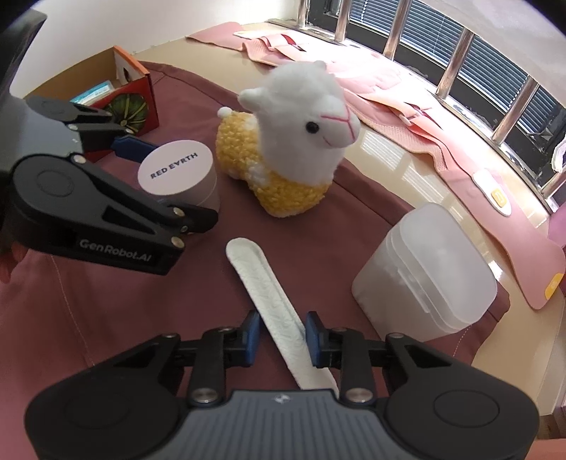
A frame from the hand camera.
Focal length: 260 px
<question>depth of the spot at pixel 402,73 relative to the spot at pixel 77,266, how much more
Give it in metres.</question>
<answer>0.189</answer>
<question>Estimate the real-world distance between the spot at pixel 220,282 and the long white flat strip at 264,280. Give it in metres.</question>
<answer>0.032</answer>
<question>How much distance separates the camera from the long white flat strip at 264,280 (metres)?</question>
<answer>0.170</answer>
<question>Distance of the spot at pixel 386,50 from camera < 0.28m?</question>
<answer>nope</answer>
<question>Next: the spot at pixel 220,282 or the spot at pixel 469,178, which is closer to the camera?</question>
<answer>spot at pixel 220,282</answer>
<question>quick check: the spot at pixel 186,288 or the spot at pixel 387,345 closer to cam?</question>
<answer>spot at pixel 387,345</answer>
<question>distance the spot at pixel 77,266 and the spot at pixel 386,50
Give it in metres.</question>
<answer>0.595</answer>
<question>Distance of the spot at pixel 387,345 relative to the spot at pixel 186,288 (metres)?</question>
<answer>0.135</answer>
